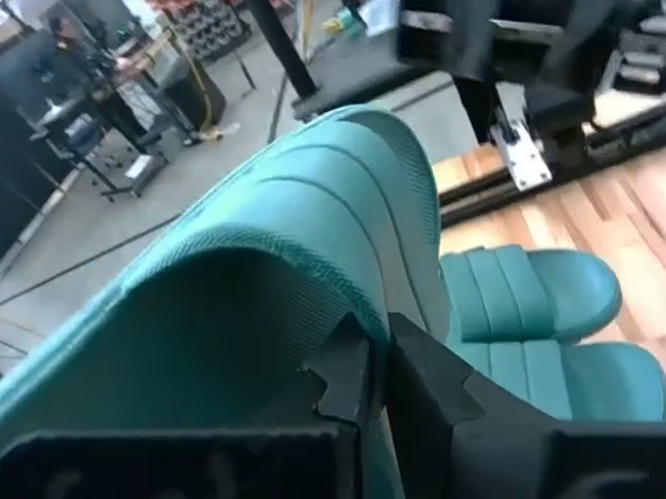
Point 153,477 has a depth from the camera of 3.6 centimetres.
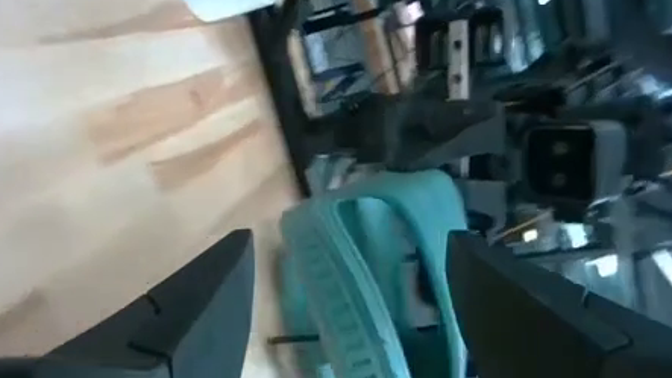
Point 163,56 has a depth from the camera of 42.3 centimetres.
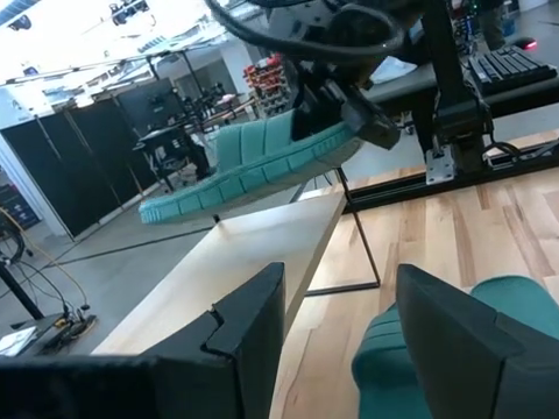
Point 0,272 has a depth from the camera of 281.7 centimetres.
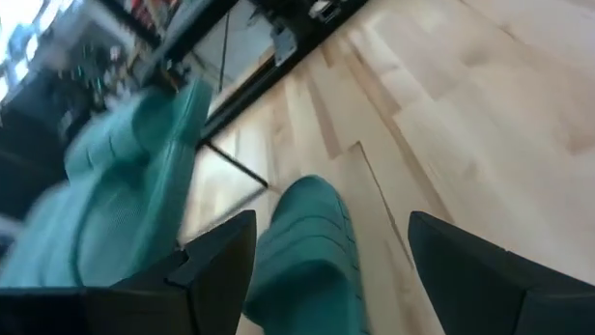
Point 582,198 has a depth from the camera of 19.6 centimetres.
